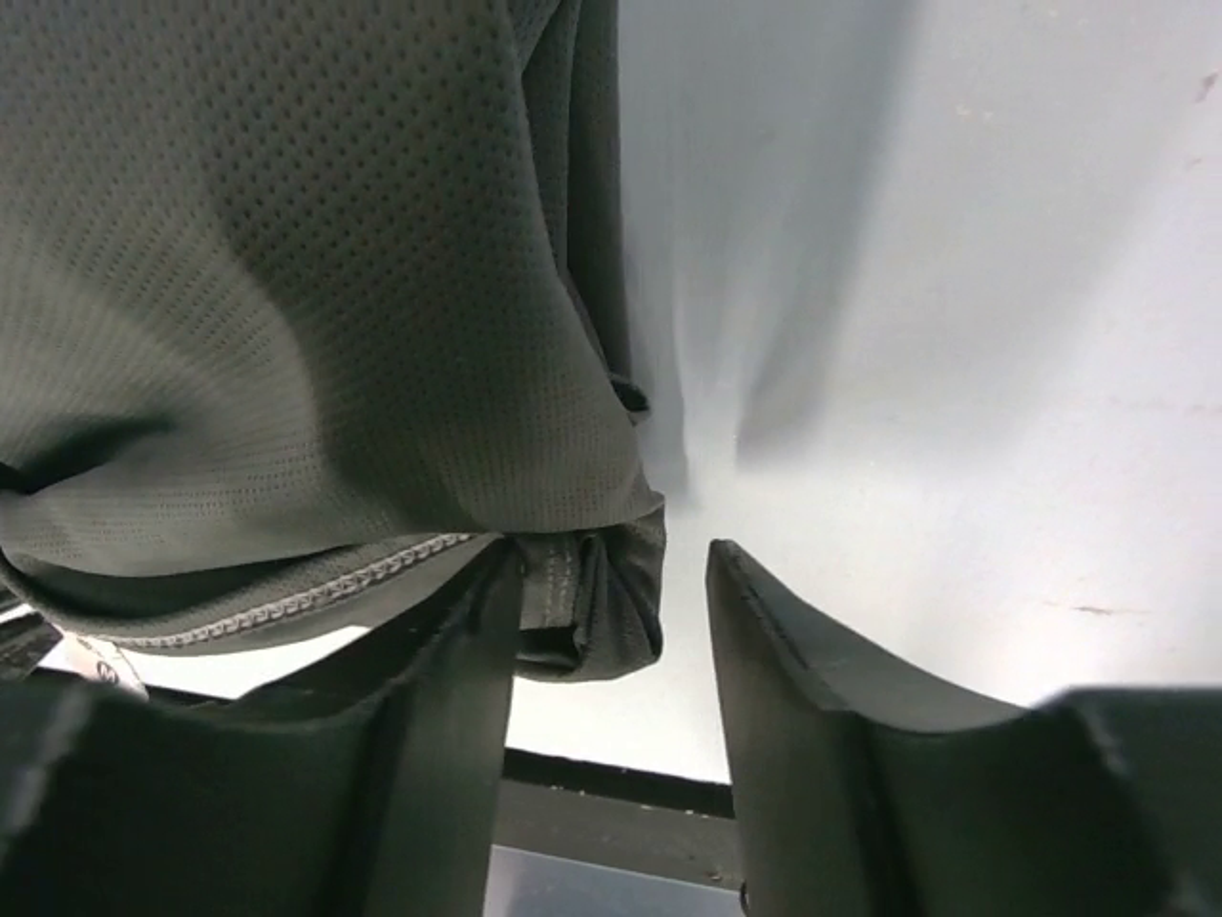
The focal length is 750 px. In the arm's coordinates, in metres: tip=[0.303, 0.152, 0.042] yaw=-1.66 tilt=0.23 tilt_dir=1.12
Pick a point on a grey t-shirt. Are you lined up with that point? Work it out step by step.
Grey t-shirt: at (287, 287)
Spot straight below the gripper: (621, 520)
Offset right in the image ≈ -0.032 m
Offset up in the image ≈ 0.072 m
Image right, in the arm's axes = (cos(yaw), sin(yaw)) = (cos(-1.66), sin(-1.66)) = (-0.089, -0.996)
Image up, in the arm's axes = (-sin(yaw), cos(yaw)) = (0.996, -0.089)
Move = offset right * image right + offset up * image up = -0.032 * (-0.089, -0.996) + 0.072 * (0.996, -0.089) = (0.075, 0.025) m
Goal = tip + move = (0.303, 0.152) + (0.075, 0.025) = (0.378, 0.177) m
Distance to move = sqrt(0.075^2 + 0.025^2) = 0.079 m
Lined up (within 0.02 m)? 0.079 >= 0.02, so no
